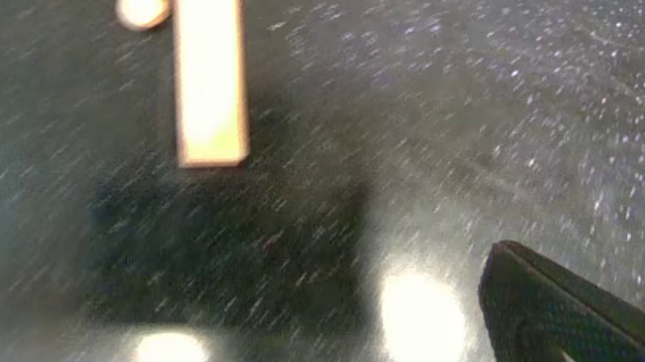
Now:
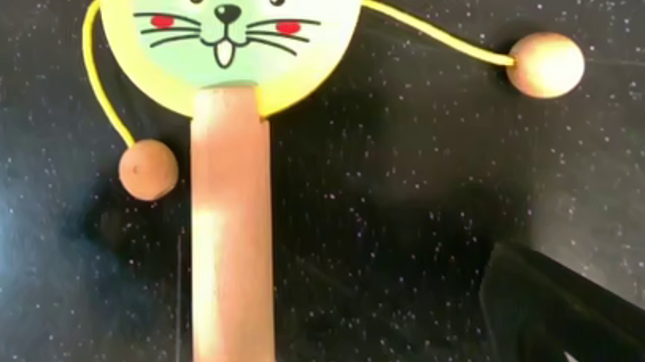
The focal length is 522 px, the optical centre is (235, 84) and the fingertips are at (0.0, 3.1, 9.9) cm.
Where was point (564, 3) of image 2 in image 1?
out of view
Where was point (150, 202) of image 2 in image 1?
[140, 38]
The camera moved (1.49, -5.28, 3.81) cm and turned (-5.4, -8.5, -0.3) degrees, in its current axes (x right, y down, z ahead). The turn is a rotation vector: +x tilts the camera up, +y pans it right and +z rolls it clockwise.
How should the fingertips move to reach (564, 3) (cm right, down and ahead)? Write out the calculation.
In image 1: out of view, so can't triangulate
Depth by eye ≈ 9.6 cm
Right of the camera = (x - centre x) * depth / focal length = (564 - 235) * 9.6 / 522 = 6.1 cm
Down from the camera = (y - centre y) * depth / focal length = (3 - 84) * 9.6 / 522 = -1.5 cm
Offset = (right, down, depth) - fingertips = (6.1, -1.5, 9.6) - (0.0, 3.1, 9.9) = (6.1, -4.6, -0.3) cm
Would the fingertips close on that exact spot? no
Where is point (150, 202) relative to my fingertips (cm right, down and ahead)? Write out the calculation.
In image 1: (140, 38)
Lens distortion: small
With the camera's turn undone = (140, 38) rotated by (5.4, 8.5, 0.3) degrees = (218, -11)
Shift in y = -11 - 202 = -213 px
Pixels from centre = -11 - 84 = -95 px
Depth = (focal length * move down - pixels from centre * move ahead) / shift = (522 * (-5.28) - (-95) * 3.81) / (-213) = (-2756.16 - (-361.95)) / (-213) = -2394.21 / (-213) = 11.2 cm
Right of the camera = (x - centre x) * depth / focal length = (150 - 235) * 11.2 / 522 = -1.8 cm
Down from the camera = (y - centre y) * depth / focal length = (202 - 84) * 11.2 / 522 = 2.5 cm
Offset = (right, down, depth) - fingertips = (-1.8, 2.5, 11.2) - (0.0, 3.1, 9.9) = (-1.8, -0.6, 1.3) cm
Would the fingertips close on that exact spot? maybe
